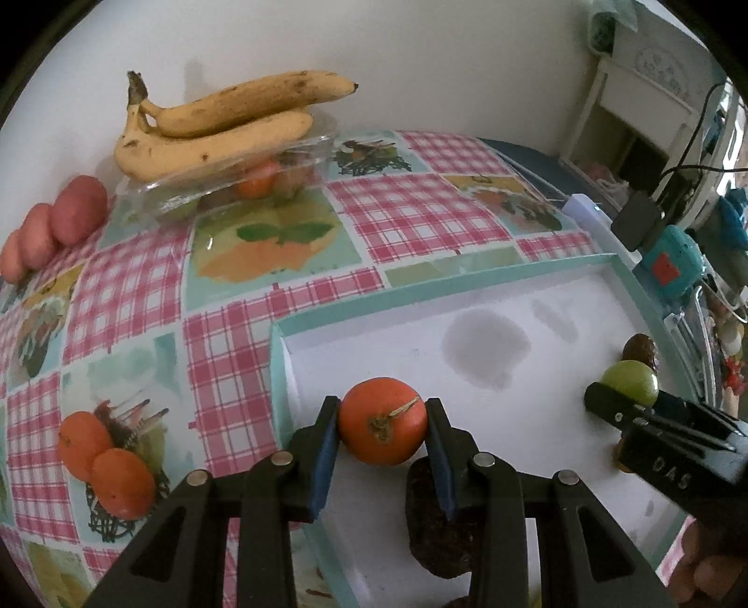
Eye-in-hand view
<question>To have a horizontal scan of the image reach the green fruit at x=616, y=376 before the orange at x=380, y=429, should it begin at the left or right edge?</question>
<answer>right</answer>
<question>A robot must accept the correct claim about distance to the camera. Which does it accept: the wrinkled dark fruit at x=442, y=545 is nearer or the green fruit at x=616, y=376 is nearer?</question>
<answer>the wrinkled dark fruit is nearer</answer>
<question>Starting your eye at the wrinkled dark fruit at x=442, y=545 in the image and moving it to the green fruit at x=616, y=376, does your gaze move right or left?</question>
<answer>right</answer>
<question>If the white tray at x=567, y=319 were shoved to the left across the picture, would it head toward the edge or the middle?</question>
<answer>the middle</answer>
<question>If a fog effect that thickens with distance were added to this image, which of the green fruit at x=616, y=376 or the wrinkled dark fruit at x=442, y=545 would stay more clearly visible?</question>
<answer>the wrinkled dark fruit</answer>
